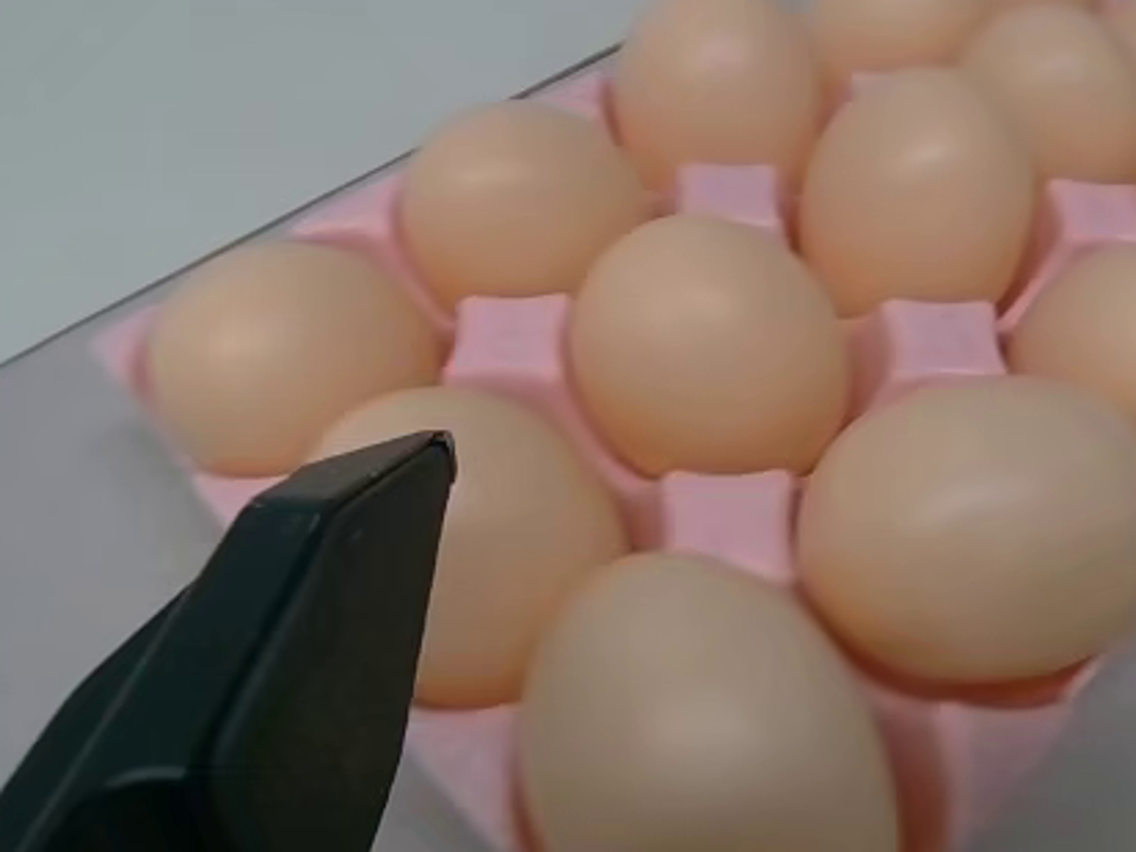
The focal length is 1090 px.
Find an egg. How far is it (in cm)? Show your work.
Pixel: (704, 770)
Endpoints: (541, 846), (866, 716)
Size in the image = √((866 − 541)² + (846 − 716)²) = 350 px
Actual size ≈ 3.8 cm
Distance = focal length × actual size ÷ size in the image = 1090 × 3.8 ÷ 350 = 11.8 cm
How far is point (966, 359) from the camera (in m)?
0.164
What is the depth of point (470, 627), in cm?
12.8
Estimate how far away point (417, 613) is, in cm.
9.3
